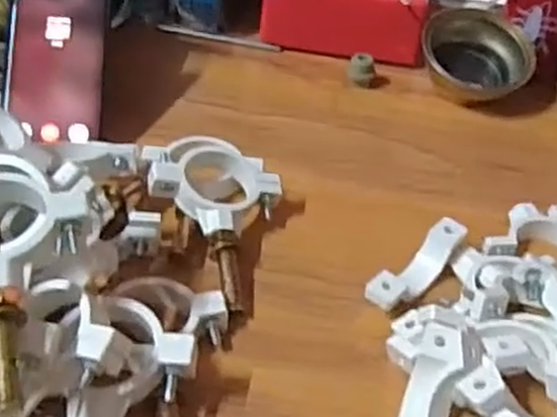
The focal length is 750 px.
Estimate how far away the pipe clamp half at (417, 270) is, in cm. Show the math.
Edge pixels: (375, 305), (465, 227)
Actual size: about 7.5 cm
Size in pixels = sqrt((465 - 375)^2 + (305 - 227)^2) = 119 px
Distance = focal length * actual size / size in pixels = 750 * 7.5 / 119 = 47.3 cm
